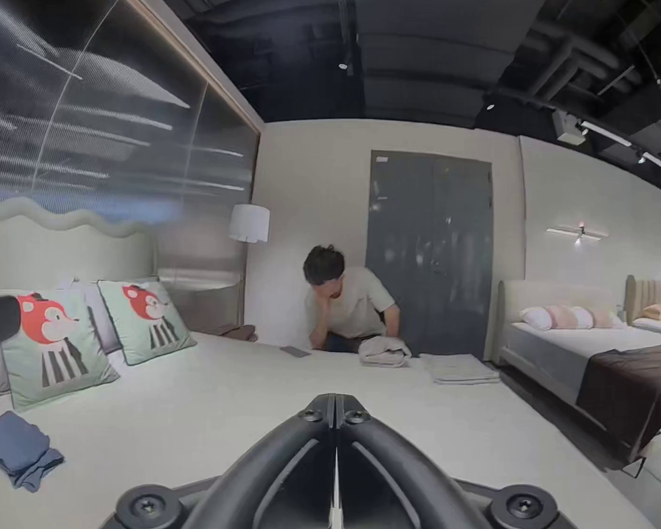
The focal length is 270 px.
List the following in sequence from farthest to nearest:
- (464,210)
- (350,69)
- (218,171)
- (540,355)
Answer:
(464,210) → (218,171) → (350,69) → (540,355)

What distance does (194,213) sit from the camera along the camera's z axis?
204.2cm

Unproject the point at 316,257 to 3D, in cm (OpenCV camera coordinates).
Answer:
(-6.8, -3.6, 129.7)

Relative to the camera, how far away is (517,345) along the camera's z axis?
2.09m

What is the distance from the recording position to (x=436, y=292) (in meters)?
2.73

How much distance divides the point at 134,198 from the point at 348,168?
2.20m

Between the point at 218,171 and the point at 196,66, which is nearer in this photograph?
the point at 196,66

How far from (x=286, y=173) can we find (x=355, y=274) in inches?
79.33

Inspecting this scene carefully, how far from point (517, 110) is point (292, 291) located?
371.0 cm

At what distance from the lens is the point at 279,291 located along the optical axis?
2917 mm

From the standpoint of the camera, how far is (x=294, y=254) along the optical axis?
2.92 metres

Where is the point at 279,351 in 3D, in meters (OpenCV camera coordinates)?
(-0.253, 0.420, 1.253)

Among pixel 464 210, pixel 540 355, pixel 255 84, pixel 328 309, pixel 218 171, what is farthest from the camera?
pixel 255 84

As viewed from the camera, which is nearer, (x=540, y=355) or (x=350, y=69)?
(x=540, y=355)

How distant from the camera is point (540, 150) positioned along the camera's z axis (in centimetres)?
254.3

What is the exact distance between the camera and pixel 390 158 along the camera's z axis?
9.344 feet

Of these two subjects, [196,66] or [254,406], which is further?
[196,66]

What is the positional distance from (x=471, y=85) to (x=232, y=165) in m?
2.52

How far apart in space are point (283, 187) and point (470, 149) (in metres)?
2.24

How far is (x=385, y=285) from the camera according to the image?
2.80 meters

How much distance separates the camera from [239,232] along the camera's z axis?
7.382 feet

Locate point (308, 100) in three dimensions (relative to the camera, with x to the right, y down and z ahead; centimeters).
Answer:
(-30.1, -208.6, 301.9)

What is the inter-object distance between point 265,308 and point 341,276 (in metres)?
1.83
